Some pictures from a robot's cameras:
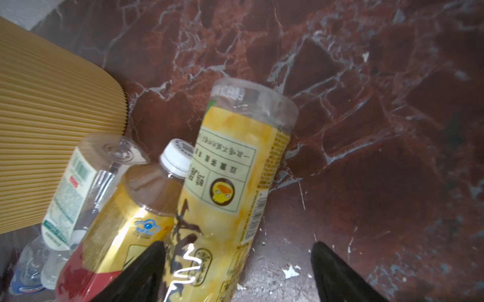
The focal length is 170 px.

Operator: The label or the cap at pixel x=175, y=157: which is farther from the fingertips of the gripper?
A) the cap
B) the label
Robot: B
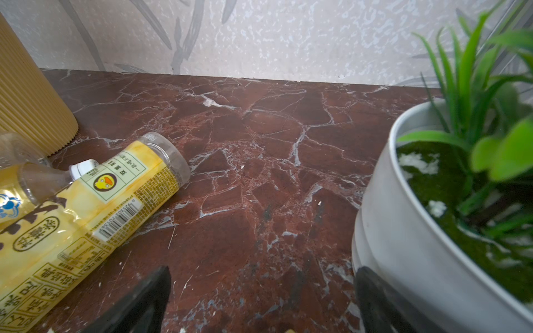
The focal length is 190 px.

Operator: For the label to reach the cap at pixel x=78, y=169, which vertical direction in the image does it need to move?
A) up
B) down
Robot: A
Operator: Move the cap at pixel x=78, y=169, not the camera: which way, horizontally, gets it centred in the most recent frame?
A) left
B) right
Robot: B
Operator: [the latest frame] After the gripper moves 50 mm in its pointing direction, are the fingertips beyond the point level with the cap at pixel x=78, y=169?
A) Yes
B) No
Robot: B
